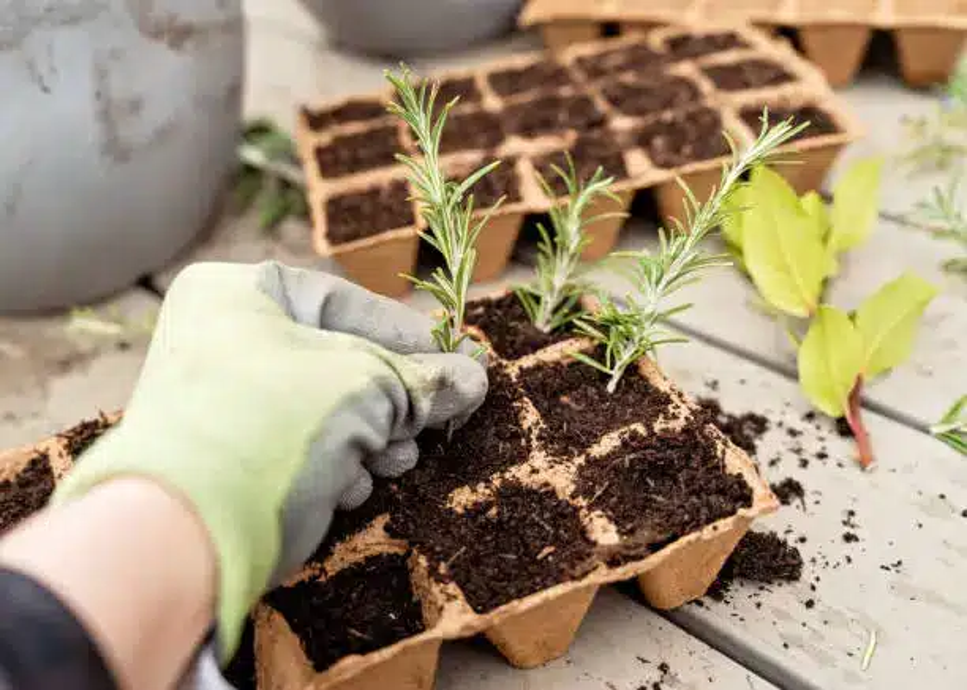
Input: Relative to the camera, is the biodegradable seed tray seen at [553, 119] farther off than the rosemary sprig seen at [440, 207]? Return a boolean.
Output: true
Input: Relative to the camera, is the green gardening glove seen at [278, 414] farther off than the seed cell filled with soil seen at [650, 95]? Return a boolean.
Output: false
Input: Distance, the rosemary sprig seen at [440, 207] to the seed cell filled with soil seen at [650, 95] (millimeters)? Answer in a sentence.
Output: From the rosemary sprig seen at [440, 207] to the seed cell filled with soil seen at [650, 95] it is 250 mm.
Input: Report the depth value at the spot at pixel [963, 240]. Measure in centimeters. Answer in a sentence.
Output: The spot at pixel [963, 240] appears at a camera distance of 66.3 cm.
